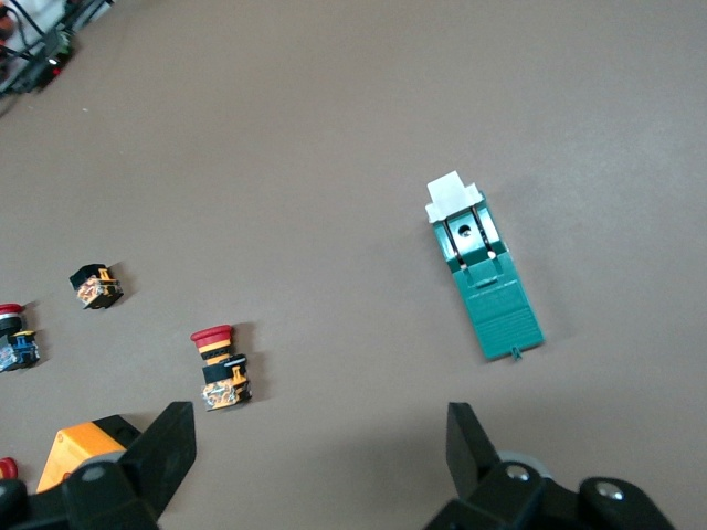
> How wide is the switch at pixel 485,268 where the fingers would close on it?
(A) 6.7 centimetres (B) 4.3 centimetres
(B)
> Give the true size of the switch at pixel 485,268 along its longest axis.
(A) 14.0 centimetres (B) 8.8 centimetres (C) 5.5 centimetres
(A)
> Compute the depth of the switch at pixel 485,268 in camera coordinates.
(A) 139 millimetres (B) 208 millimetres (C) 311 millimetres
(C)
